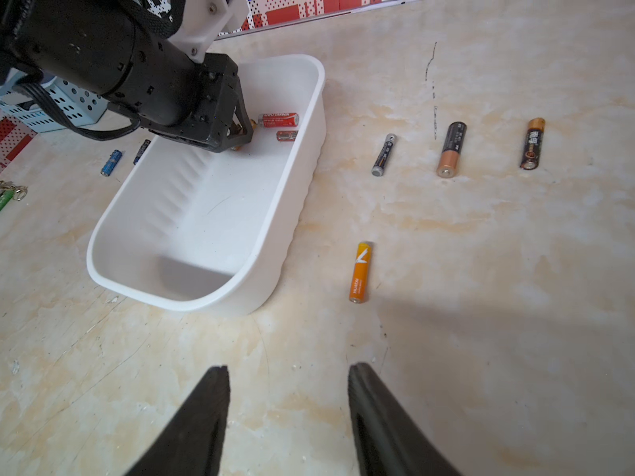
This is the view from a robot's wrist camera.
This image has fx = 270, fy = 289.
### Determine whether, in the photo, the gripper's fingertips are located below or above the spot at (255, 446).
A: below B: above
B

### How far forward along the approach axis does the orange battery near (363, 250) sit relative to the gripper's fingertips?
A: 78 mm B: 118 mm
B

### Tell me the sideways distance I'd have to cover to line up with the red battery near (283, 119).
4 mm left.

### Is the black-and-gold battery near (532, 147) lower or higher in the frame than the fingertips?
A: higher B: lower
A

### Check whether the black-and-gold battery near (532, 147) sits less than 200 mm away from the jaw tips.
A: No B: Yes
A

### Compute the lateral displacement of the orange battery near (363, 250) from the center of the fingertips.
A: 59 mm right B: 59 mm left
A

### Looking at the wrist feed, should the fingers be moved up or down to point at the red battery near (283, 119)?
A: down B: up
B

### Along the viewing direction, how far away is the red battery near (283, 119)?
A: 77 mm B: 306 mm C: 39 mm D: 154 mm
B

